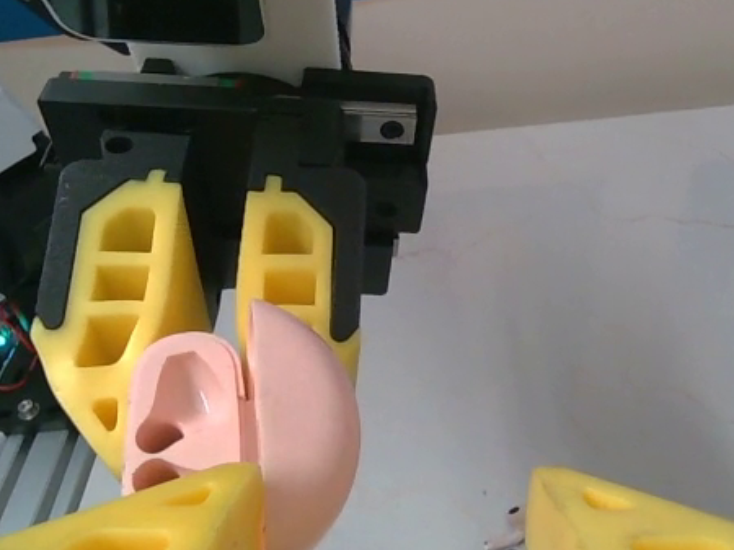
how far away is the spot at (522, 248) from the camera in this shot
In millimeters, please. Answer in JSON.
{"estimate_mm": 516}
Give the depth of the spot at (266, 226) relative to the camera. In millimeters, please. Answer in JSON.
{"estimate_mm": 136}
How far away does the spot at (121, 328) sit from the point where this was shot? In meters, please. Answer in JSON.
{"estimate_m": 0.130}
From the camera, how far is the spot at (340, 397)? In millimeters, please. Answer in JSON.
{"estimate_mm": 106}
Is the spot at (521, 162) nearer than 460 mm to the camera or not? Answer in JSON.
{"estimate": false}
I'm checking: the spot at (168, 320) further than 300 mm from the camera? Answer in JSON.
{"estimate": false}
